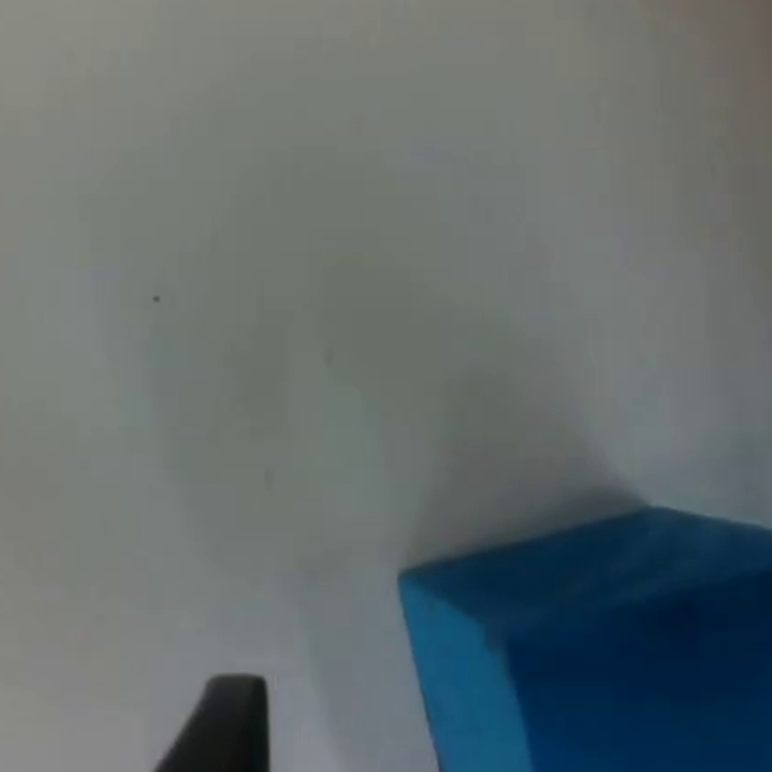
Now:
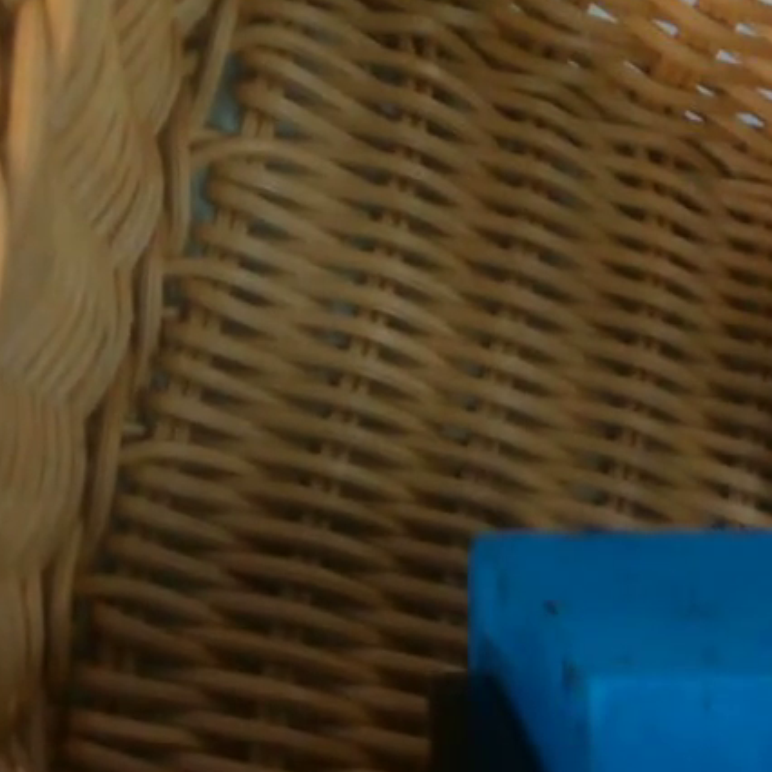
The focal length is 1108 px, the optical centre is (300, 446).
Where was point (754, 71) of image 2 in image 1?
out of view
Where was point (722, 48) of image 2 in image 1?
out of view
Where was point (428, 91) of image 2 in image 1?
out of view
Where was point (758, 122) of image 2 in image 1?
out of view
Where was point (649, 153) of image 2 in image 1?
out of view
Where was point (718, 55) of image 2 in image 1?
out of view
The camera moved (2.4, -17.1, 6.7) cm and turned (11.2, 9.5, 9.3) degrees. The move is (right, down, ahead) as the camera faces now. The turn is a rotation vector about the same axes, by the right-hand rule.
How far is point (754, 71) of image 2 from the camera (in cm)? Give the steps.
In image 1: out of view, so can't triangulate
Depth ~ 18.0 cm
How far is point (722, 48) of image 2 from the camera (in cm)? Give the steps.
In image 1: out of view, so can't triangulate
Depth ~ 17.7 cm
